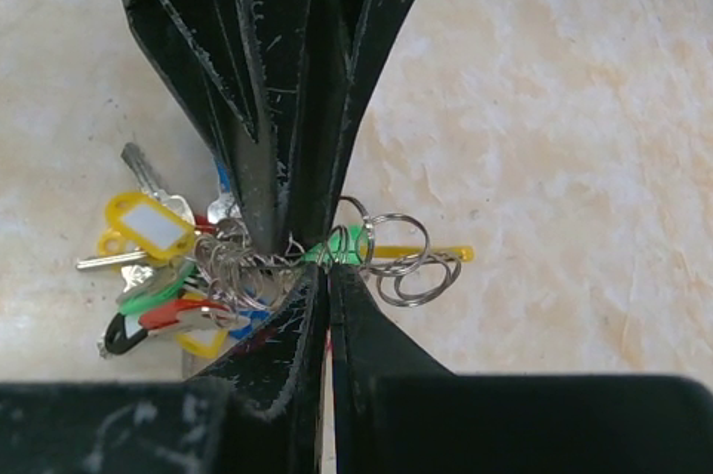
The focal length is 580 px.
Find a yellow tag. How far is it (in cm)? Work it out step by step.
Location: (146, 222)
Endpoints: (137, 244), (163, 206)
Size in pixels = √((163 - 137)² + (244 - 206)²) = 46 px
Actual size ≈ 2.0 cm
Distance from the camera = focal length · actual size / size in pixels = 580 · 2.0 / 46 = 25.2 cm
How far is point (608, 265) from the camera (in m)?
0.40
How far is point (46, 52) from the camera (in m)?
0.27
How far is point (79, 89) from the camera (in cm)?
27.6
